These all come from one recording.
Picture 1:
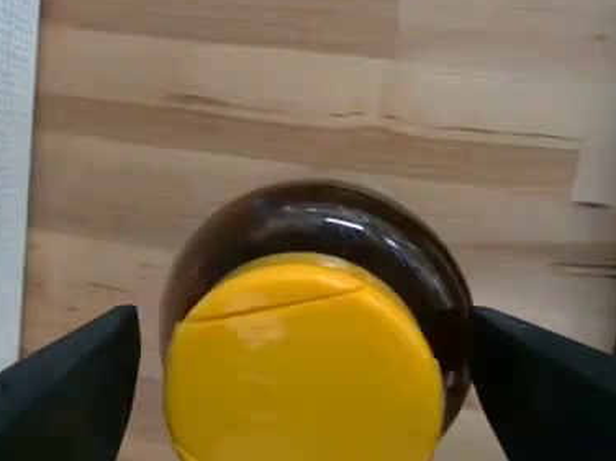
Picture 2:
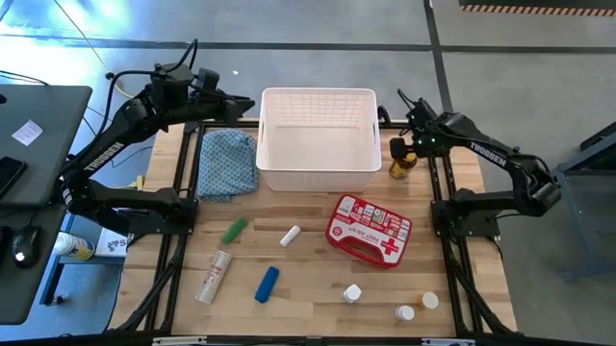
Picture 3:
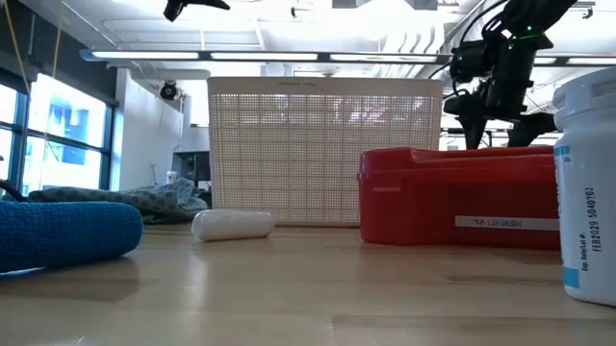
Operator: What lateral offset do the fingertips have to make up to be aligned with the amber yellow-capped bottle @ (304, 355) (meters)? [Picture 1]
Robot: 0.003 metres left
